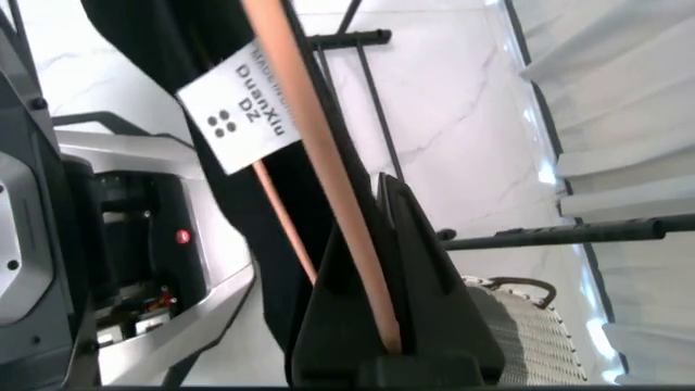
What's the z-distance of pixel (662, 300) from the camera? The depth of pixel (662, 300) is 114.4 centimeters.
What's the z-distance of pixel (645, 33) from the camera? The depth of pixel (645, 33) is 105.5 centimeters.
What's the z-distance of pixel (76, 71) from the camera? The depth of pixel (76, 71) is 90.3 centimeters.
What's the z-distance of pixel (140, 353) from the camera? The depth of pixel (140, 353) is 65.3 centimeters.
